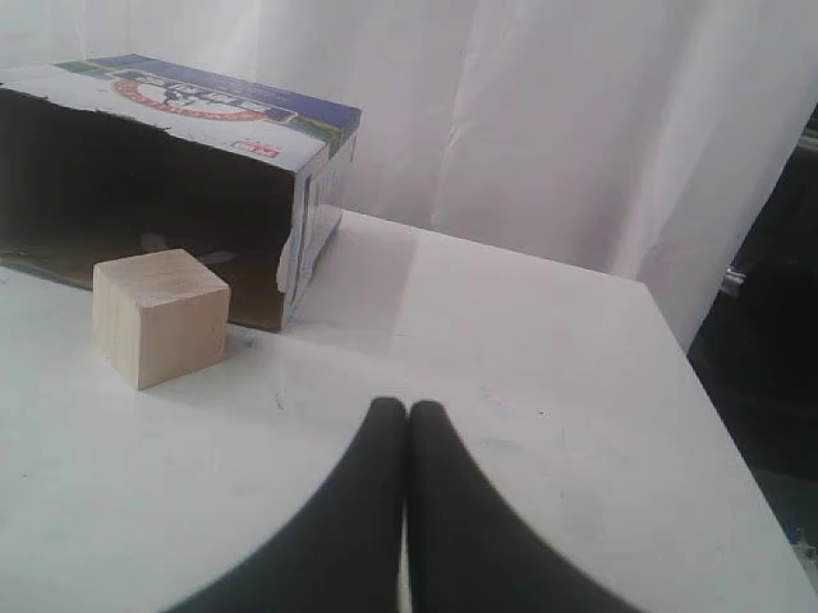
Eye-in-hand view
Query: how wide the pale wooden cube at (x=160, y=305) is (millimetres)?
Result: About 88 millimetres.
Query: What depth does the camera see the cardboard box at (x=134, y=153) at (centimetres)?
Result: About 62.6 centimetres.
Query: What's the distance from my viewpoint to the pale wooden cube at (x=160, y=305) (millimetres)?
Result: About 378 millimetres.
